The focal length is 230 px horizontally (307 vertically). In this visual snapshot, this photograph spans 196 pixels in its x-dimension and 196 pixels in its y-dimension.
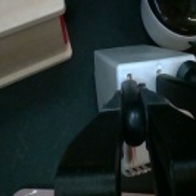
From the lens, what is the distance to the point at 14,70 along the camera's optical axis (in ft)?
1.08

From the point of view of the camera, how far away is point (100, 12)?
0.37 m

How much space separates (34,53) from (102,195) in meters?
0.26

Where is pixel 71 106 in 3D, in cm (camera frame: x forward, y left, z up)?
(34.0, 3.7, -0.9)

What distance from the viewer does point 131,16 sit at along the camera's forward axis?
367 millimetres

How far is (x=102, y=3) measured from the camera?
0.37 metres

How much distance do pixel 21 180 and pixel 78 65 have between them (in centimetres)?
13.8

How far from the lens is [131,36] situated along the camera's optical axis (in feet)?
1.18

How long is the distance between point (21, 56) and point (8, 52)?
23 millimetres

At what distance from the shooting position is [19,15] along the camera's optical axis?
246 mm

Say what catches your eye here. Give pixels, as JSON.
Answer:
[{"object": "white knife block", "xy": [143, 71]}]

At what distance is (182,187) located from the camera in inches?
2.83

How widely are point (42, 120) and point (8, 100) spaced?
0.05 metres

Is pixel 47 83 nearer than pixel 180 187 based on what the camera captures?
No

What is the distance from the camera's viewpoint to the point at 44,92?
1.129ft

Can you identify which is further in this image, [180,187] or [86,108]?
[86,108]

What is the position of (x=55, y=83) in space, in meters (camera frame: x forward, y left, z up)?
(0.346, 0.061, 0.017)

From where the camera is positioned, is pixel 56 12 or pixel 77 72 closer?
pixel 56 12
